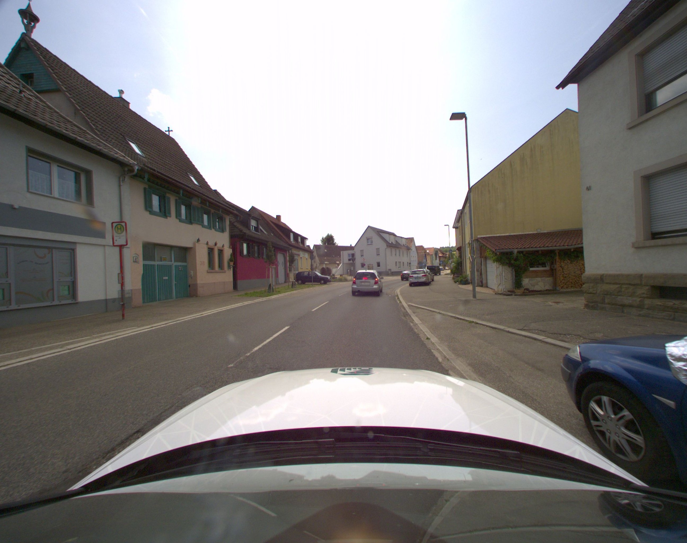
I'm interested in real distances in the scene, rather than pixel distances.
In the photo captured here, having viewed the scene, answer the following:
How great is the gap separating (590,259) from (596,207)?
57.9 inches

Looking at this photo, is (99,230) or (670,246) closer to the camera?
(670,246)

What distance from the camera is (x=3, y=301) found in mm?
7204

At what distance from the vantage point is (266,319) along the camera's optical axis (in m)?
8.27

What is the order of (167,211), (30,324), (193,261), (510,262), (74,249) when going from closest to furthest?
(30,324)
(74,249)
(510,262)
(167,211)
(193,261)

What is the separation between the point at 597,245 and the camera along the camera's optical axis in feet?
24.1

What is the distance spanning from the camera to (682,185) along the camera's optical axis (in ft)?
18.3

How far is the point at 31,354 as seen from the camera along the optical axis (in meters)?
4.89

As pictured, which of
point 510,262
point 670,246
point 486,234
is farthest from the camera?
point 486,234

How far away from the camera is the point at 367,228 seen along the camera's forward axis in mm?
59179

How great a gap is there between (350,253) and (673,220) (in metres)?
65.1

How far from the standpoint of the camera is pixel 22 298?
7629 mm

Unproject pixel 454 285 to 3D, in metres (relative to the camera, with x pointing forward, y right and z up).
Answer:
(19.49, 8.06, -1.16)

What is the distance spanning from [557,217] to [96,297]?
23.9 meters

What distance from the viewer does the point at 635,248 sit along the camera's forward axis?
6388 millimetres

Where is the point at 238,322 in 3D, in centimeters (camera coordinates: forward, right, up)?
(787, -338, -157)

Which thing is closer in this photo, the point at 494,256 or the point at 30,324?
the point at 30,324

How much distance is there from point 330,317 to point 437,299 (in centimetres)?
573

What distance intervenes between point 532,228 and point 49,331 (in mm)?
22570

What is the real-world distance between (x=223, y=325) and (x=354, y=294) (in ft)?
30.9

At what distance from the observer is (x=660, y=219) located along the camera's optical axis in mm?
5986

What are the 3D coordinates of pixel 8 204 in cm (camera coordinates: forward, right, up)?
(725, -959, 184)

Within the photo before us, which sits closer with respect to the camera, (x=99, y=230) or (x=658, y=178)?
(x=658, y=178)
